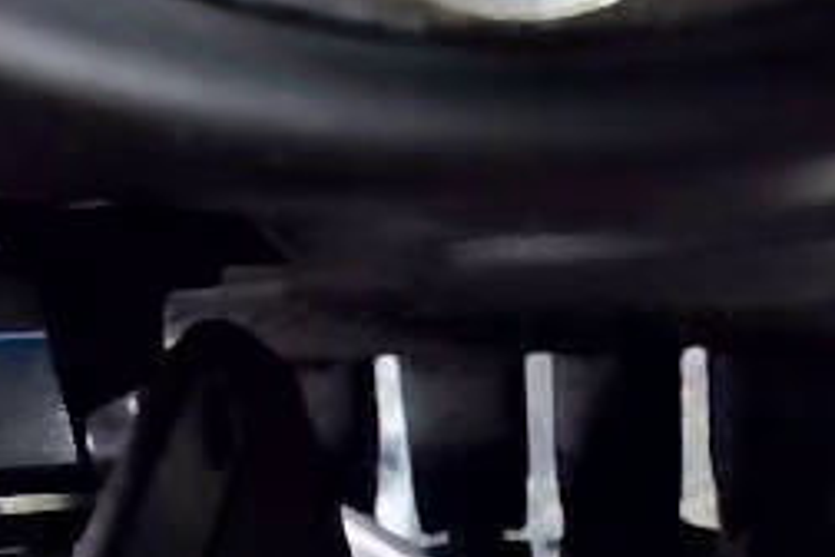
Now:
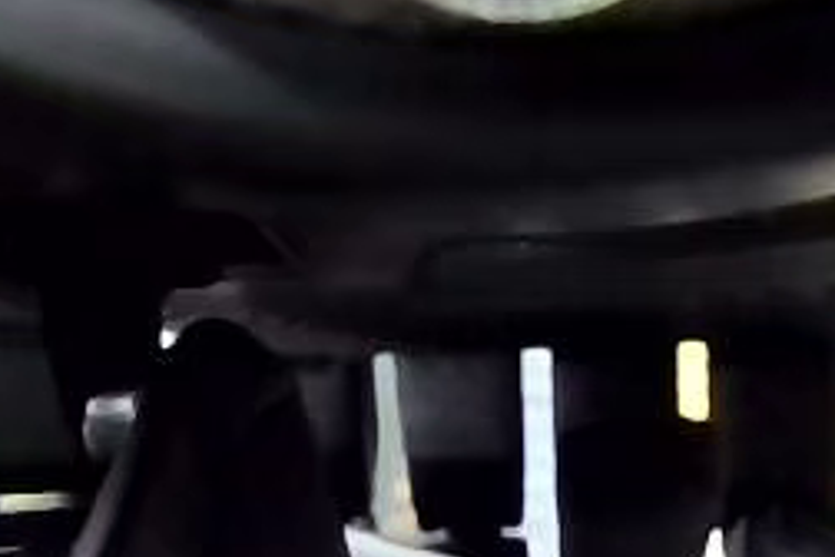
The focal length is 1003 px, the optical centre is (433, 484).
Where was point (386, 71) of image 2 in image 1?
moved
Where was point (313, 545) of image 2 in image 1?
on the gripper
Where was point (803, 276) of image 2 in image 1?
on the gripper
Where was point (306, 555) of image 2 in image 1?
on the gripper
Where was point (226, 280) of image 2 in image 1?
on the gripper
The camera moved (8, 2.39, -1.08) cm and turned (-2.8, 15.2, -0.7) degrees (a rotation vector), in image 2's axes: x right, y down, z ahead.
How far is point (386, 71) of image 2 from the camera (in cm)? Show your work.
In image 1: it moved, so can't triangulate
Depth by eye ≈ 4.6 cm
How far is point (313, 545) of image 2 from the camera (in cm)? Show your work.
In image 1: it moves with the camera, so can't triangulate
Depth by eye ≈ 7.1 cm
